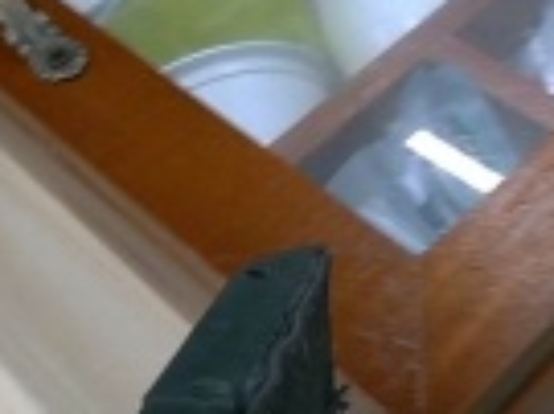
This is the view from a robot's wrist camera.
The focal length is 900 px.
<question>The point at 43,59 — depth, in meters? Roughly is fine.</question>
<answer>0.18 meters.</answer>
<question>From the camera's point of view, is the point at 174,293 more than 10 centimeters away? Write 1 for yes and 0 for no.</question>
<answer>1</answer>
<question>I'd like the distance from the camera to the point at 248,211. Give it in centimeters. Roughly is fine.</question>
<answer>15 centimeters.</answer>
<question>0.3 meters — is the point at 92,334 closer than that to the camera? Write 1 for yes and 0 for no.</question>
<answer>1</answer>
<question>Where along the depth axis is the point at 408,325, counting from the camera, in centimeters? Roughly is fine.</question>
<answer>13 centimeters.</answer>
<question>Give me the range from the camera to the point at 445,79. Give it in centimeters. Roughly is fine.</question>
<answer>17 centimeters.</answer>
